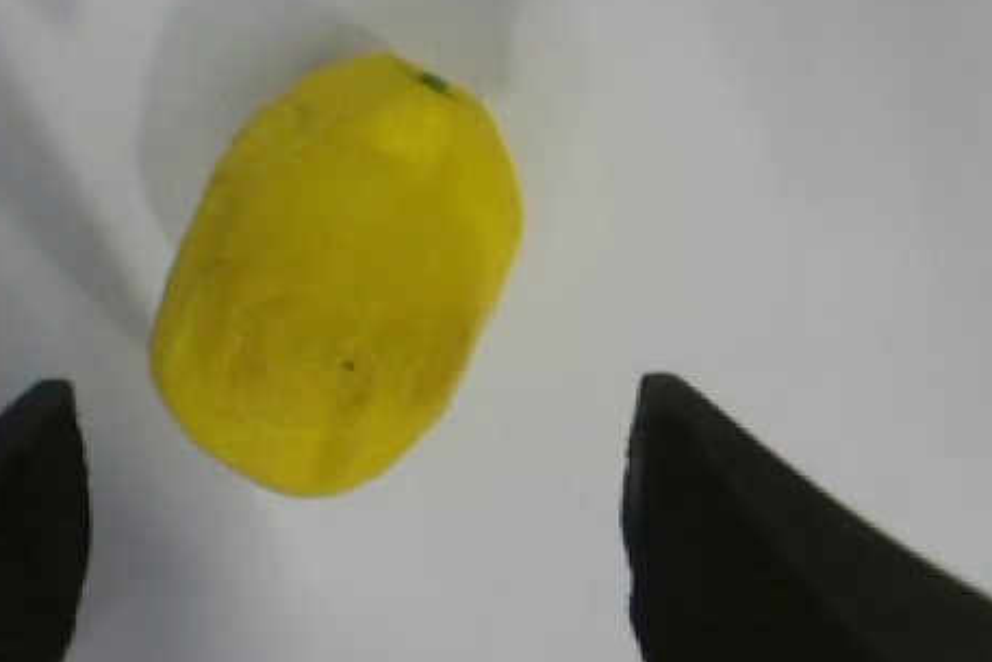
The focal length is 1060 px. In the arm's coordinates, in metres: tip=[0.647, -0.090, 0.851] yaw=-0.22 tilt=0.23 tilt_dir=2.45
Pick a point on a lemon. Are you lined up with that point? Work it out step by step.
Lemon: pixel (350, 244)
Going straight down, the gripper lands at: (379, 365)
Error right in the picture ≈ -0.004 m
Error up in the picture ≈ 0.015 m
Picture right, in the arm's axes = (cos(yaw), sin(yaw)) = (cos(-0.22), sin(-0.22)) = (0.976, -0.218)
Picture up, in the arm's axes = (-sin(yaw), cos(yaw)) = (0.218, 0.976)
Move = error right × picture right + error up × picture up = -0.004 × (0.976, -0.218) + 0.015 × (0.218, 0.976) = (-0.001, 0.016) m
Target = tip + move = (0.647, -0.090) + (-0.001, 0.016) = (0.646, -0.074) m
Distance to move = √((-0.001)² + 0.016²) = 0.016 m
Lined up (within 0.02 m)? 0.016 < 0.02, so yes
